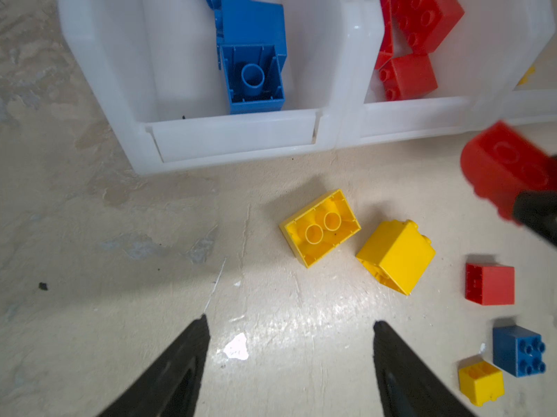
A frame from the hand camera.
If the small yellow brick at (480,382) were nudged slightly leftward in the image, would it get farther sideways from the yellow upturned brick at (319,227)?
[A] yes [B] no
Answer:
[B] no
A lid slides in horizontally and hides the yellow upturned brick at (319,227) only after hiding the red square brick at (490,284). From which side of the image does it enter: right or left?
[A] right [B] left
Answer:
[A] right
Treated as a south-up map, would the yellow upturned brick at (319,227) lie to the north of the blue studded brick at (519,350)?
[A] yes [B] no
Answer:
[B] no
If the photo were flipped upside down, which of the red square brick at (490,284) or the blue studded brick at (519,350) would end up nearer the top edge?
[A] the blue studded brick [B] the red square brick
Answer:
[A] the blue studded brick
